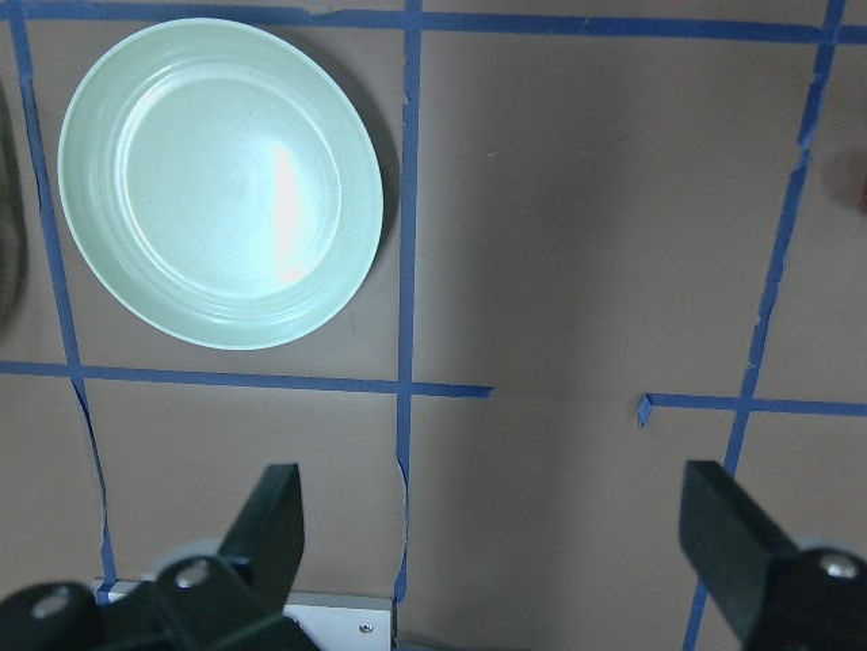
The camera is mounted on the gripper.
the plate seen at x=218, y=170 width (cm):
19.5
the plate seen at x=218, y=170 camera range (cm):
39.2
